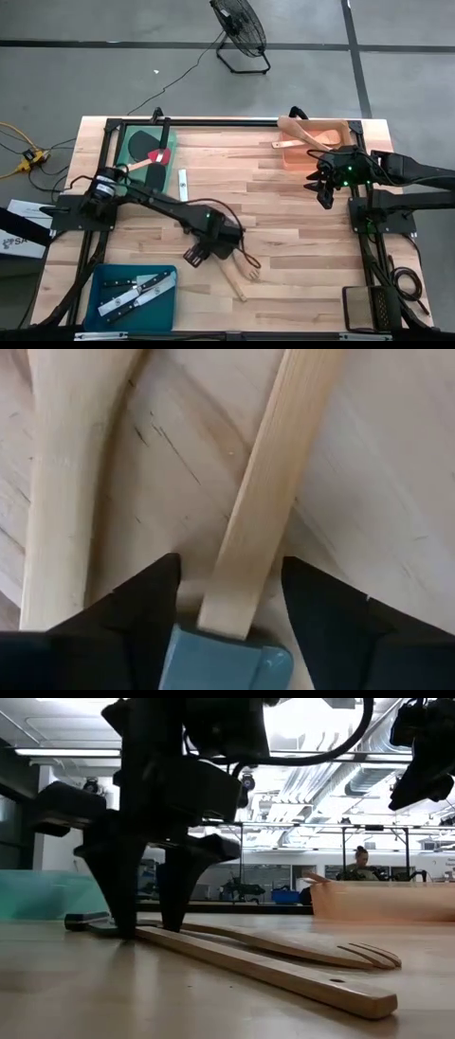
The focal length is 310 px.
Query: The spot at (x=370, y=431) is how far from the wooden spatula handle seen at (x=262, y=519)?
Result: 0.039 meters
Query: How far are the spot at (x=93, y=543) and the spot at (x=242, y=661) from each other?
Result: 0.061 meters
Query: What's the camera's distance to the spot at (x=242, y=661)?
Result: 0.095 meters
